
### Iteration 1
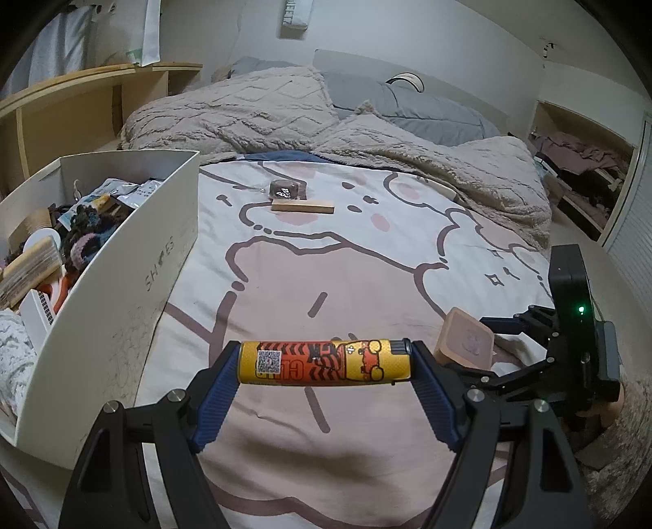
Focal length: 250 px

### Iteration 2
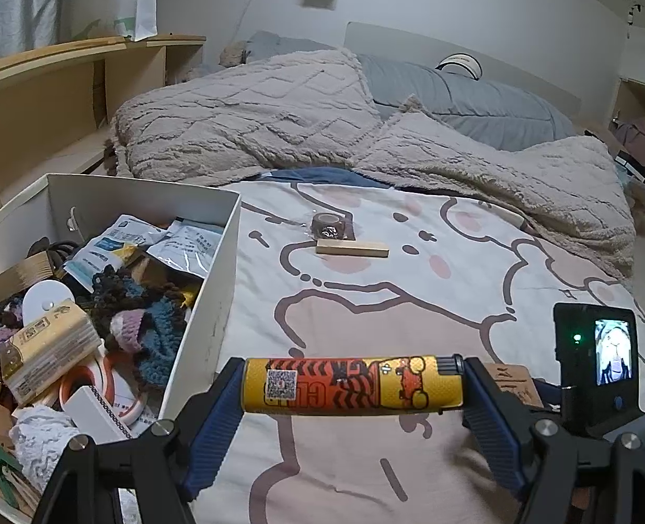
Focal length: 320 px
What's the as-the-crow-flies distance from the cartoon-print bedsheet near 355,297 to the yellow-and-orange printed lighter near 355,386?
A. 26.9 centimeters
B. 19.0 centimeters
A
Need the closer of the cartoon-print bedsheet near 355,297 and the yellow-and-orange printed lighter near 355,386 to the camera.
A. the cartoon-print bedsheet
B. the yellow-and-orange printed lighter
B
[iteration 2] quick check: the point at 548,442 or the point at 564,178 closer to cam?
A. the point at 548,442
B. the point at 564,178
A
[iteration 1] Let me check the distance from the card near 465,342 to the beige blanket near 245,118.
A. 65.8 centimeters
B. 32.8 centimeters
A
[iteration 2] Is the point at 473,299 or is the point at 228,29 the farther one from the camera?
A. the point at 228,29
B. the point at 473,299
A
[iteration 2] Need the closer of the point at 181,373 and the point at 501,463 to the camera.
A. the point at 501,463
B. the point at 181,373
A
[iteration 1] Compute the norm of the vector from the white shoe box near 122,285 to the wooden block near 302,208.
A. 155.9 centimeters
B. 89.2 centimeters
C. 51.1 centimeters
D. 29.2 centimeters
D
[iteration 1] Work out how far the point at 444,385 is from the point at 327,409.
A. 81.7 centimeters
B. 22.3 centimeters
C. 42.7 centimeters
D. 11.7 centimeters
D
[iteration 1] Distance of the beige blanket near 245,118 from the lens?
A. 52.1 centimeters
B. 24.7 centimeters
A
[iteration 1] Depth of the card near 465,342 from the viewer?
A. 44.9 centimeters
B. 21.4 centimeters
B
